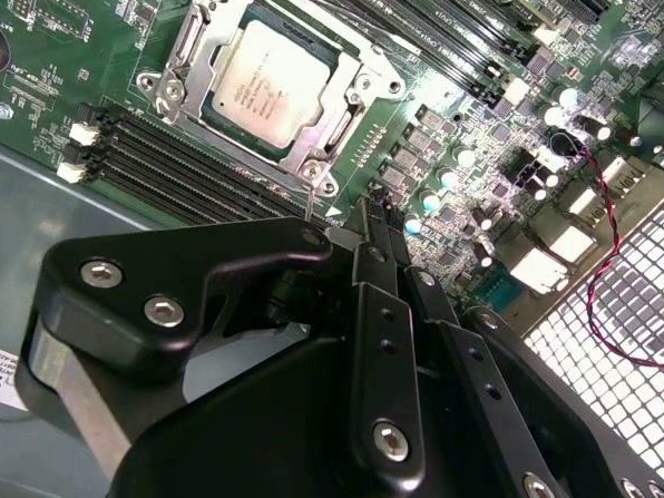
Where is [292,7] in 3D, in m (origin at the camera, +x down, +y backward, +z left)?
(-0.099, -0.179, 0.016)

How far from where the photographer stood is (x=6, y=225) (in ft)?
0.59

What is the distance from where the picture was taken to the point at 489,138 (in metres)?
0.21

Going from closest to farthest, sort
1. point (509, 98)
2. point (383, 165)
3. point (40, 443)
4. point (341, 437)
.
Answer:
point (341, 437)
point (40, 443)
point (509, 98)
point (383, 165)

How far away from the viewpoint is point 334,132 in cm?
19.9

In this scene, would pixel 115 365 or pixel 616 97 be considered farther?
pixel 616 97

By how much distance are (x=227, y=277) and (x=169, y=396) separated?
28 millimetres

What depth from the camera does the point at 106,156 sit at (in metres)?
0.20

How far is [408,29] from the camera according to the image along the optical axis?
0.18m

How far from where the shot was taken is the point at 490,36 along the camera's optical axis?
181 mm

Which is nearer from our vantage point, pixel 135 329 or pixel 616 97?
pixel 135 329

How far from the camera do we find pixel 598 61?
0.617 feet

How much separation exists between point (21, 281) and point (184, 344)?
0.13 m

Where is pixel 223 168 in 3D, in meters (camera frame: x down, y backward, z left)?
(-0.038, -0.212, 0.052)

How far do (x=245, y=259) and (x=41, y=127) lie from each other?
17.1cm

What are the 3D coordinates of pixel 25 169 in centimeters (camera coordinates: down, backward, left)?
(-3.8, -21.0, 14.6)

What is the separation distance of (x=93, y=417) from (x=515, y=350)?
0.308 feet

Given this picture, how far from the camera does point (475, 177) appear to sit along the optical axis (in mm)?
215

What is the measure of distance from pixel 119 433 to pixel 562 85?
209 millimetres

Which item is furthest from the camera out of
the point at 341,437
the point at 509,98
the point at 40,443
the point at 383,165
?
the point at 383,165

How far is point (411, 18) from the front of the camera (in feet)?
0.59

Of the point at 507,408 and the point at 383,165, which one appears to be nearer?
the point at 507,408

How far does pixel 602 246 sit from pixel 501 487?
0.551ft
